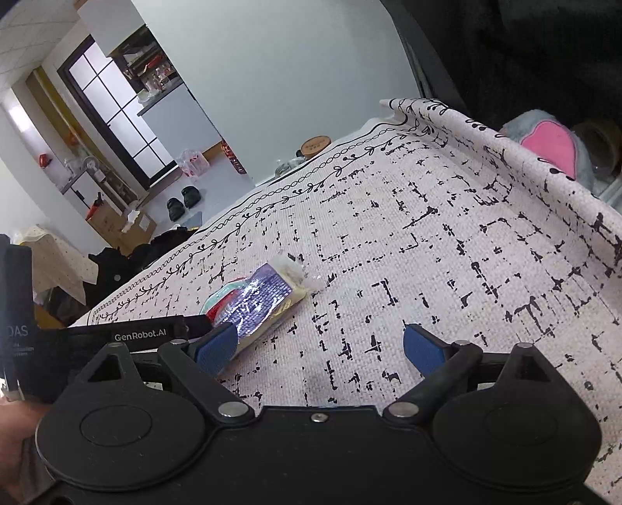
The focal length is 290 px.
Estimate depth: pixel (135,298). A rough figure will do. roughly 0.40 m
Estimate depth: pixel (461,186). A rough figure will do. roughly 0.22 m
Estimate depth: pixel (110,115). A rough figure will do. roughly 2.17 m
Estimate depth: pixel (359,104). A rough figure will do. roughly 1.18 m
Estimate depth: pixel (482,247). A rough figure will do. roughly 0.17 m
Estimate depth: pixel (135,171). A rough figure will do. roughly 2.64 m
